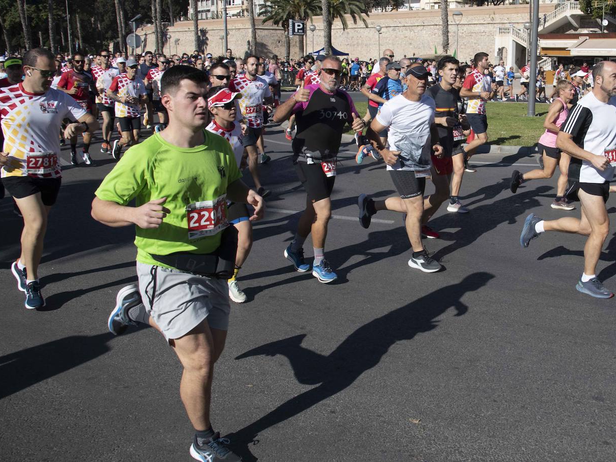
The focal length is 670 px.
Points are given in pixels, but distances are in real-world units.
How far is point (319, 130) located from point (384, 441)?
3547 millimetres

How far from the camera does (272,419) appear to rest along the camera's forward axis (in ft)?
12.7

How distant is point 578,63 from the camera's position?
53371 millimetres

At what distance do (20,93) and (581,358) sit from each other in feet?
16.7

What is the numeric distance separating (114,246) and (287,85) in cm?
4235

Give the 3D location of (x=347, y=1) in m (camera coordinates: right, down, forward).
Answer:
(3.72, -21.42, 62.08)

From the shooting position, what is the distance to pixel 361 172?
494 inches

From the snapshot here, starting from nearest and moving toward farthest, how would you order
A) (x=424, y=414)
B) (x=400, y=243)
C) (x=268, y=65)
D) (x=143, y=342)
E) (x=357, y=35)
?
1. (x=424, y=414)
2. (x=143, y=342)
3. (x=400, y=243)
4. (x=268, y=65)
5. (x=357, y=35)

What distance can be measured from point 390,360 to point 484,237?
3790mm

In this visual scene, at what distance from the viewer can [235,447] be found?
3.59 m

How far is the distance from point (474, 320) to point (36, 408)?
10.8 feet

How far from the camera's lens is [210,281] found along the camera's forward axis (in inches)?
136

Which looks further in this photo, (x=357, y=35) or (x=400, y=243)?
(x=357, y=35)

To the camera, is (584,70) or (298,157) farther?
(584,70)

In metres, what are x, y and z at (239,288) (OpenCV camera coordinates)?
(-0.64, 0.54, 6.25)

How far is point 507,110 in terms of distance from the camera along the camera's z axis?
24218 mm

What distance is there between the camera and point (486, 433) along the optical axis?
3653mm

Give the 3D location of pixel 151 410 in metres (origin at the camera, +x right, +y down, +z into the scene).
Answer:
(-0.93, 1.07, 3.98)

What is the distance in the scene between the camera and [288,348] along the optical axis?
4873 mm

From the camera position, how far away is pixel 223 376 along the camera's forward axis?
4434 millimetres

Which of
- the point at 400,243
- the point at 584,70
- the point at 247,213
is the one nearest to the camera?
the point at 247,213

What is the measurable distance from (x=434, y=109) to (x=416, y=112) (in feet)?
0.88

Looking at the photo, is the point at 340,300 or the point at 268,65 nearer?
the point at 340,300
